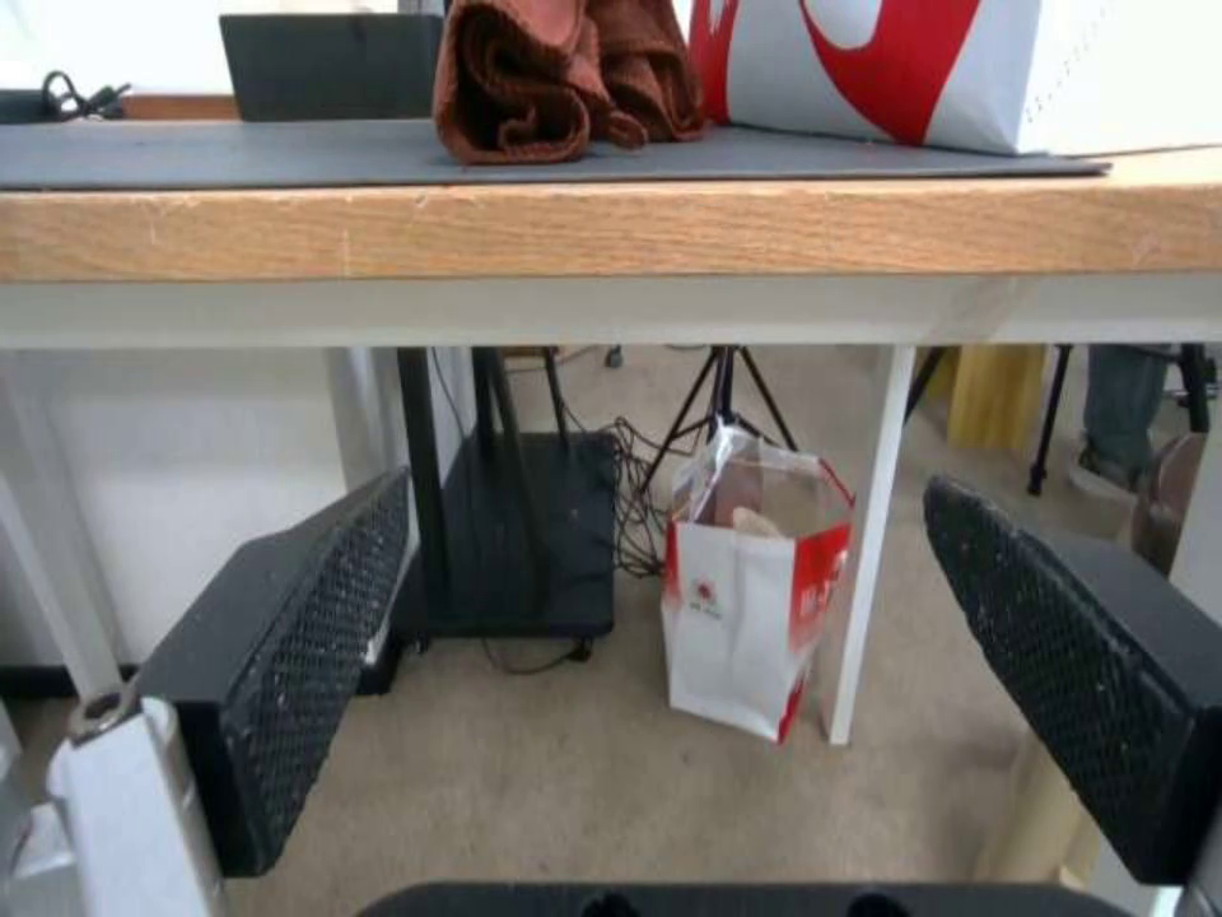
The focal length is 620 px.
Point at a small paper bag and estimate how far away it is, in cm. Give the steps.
Position in the image: (751, 599)
Edge pixels: (665, 551), (828, 605)
Size in pixels = sqrt((828 - 665)**2 + (605 - 551)**2) = 172 px
Real size ~ 27.7 cm
Distance from the camera = focal length * real size / size in pixels = 620 * 27.7 / 172 = 99.8 cm
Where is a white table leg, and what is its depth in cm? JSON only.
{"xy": [866, 535], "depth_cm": 94.4}
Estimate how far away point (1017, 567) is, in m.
0.096
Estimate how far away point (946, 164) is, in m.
0.237
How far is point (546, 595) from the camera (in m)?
1.207
